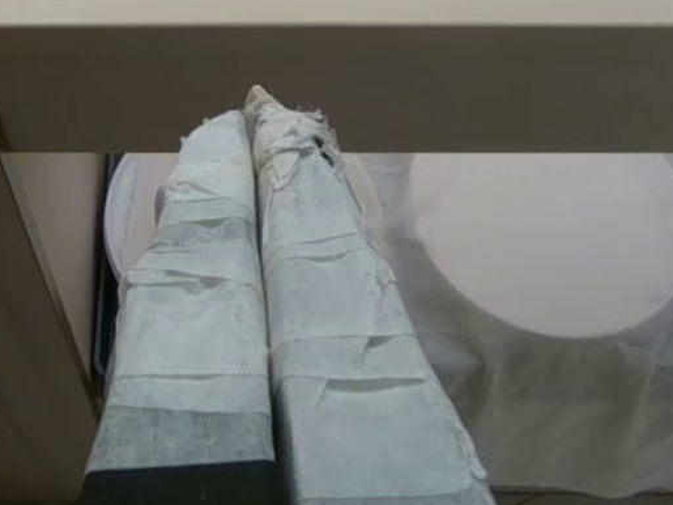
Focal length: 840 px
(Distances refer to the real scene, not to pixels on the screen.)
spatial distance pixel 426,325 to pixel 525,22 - 17.8 inches.
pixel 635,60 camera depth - 13.1 inches.
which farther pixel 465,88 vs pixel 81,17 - Pixel 465,88.
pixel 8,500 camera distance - 38.9 inches.
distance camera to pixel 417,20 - 11.7 inches.
